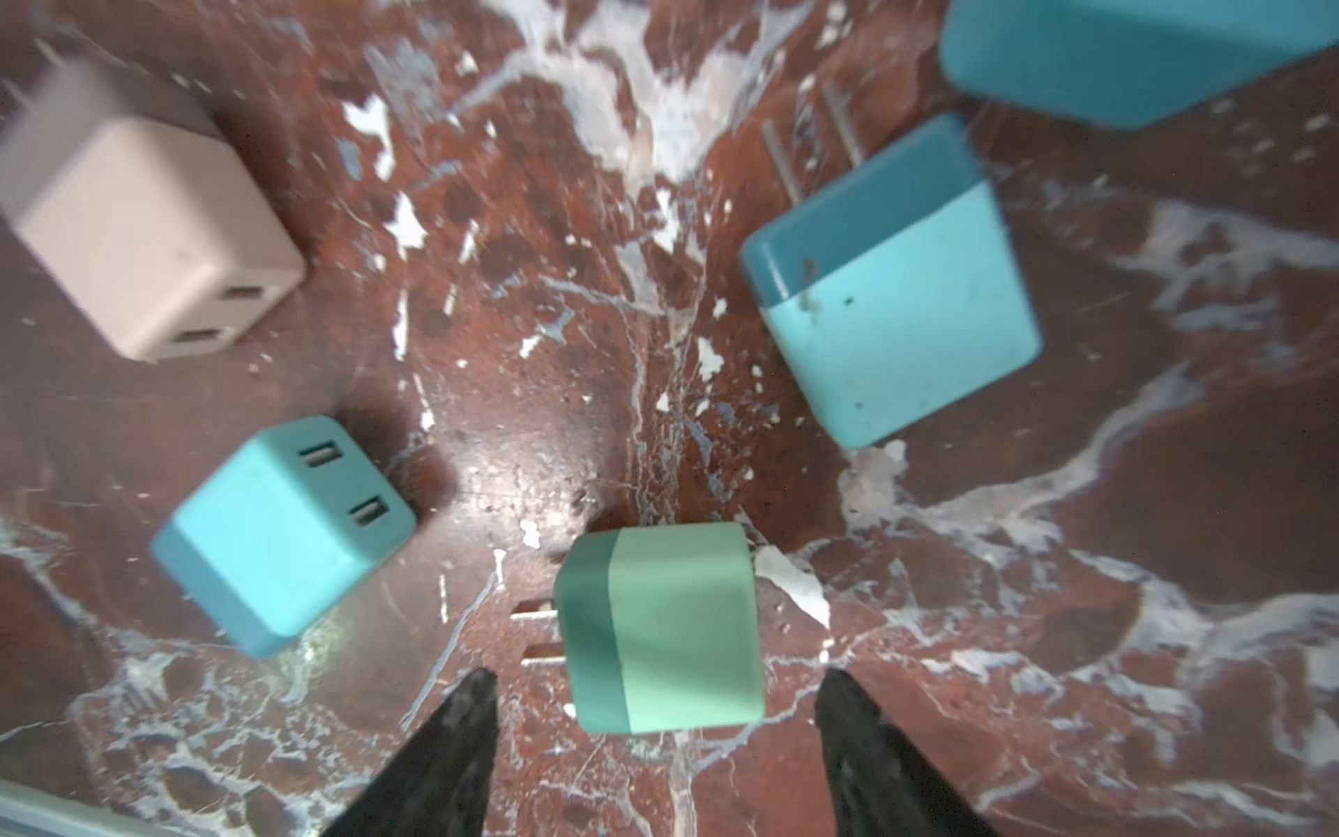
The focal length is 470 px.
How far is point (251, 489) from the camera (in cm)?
11.1
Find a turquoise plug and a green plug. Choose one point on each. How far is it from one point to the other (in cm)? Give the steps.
Turquoise plug: at (283, 536), depth ≈ 11.3 cm
Green plug: at (674, 630), depth ≈ 10.8 cm
Offset in the image plane ≈ 9.5 cm
Depth offset = 11.3 - 10.8 = 0.5 cm
Distance = √(offset in the image plane² + depth offset²) = √(9.5² + 0.5²) = 9.5 cm
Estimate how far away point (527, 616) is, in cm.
13.9
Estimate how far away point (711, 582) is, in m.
0.105
